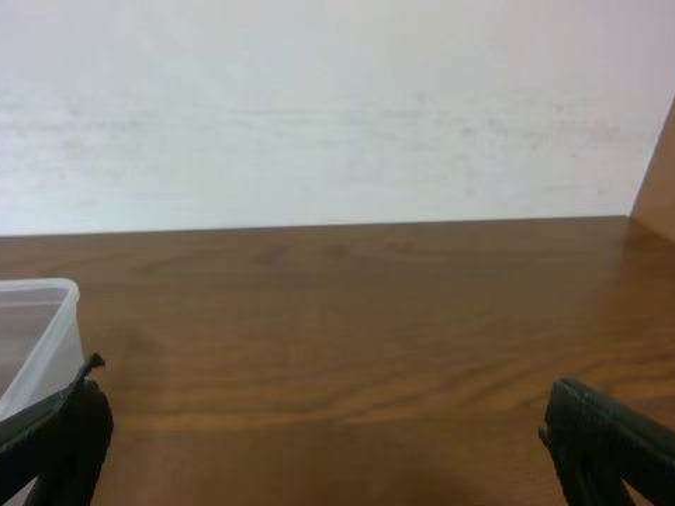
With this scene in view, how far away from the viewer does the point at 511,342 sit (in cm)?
42.0

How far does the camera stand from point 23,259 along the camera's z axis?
52.8 cm

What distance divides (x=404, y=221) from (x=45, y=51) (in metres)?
0.487

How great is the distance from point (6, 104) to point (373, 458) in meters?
0.557

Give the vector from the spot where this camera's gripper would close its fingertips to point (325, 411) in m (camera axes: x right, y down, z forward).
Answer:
(-0.006, 0.083, 0.244)

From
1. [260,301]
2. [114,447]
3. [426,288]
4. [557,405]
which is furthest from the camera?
[426,288]

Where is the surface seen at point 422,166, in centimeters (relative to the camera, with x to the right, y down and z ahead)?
(11.5, -11.7, 62.2)

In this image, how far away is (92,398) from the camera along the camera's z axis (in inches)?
3.42

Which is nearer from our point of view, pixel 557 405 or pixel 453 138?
pixel 557 405

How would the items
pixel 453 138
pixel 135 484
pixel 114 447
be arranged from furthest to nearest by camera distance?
pixel 453 138
pixel 114 447
pixel 135 484

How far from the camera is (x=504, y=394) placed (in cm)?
36.1

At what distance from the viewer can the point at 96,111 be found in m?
0.534

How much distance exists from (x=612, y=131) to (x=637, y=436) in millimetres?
684

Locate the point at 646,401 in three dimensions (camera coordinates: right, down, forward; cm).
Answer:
(24.0, 11.5, 36.0)

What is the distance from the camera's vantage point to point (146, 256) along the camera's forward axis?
54.5 centimetres

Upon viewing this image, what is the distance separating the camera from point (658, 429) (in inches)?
2.96

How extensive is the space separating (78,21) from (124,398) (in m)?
0.414

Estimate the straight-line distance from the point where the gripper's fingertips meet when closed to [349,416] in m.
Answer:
0.256

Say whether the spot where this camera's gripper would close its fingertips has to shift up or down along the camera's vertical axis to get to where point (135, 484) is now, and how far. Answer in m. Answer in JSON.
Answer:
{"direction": "down", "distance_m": 0.110}

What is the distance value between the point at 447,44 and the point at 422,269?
0.903 ft

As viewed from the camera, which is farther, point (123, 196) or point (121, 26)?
point (123, 196)

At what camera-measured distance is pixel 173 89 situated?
534 mm

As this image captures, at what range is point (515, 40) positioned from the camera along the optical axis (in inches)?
22.20

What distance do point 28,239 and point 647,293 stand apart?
0.744 metres

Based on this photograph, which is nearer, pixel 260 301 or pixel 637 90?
pixel 260 301

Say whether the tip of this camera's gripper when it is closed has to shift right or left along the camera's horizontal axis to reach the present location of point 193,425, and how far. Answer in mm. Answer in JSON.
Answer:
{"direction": "left", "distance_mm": 100}

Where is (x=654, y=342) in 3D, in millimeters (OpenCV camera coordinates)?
(293, 83, 428)
